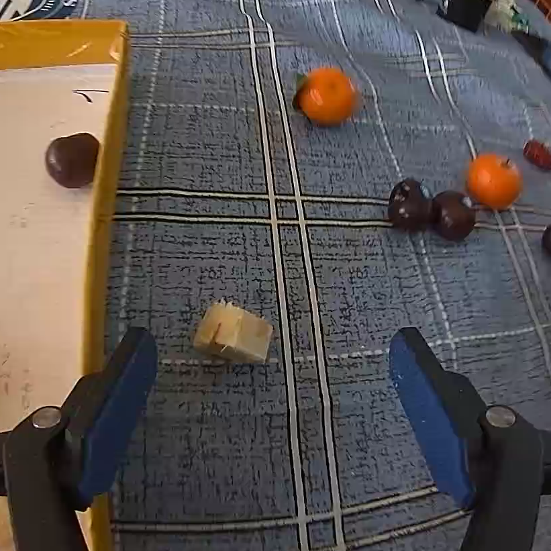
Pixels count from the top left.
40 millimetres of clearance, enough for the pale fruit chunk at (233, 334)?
Yes
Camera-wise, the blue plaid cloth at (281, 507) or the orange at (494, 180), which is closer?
The blue plaid cloth
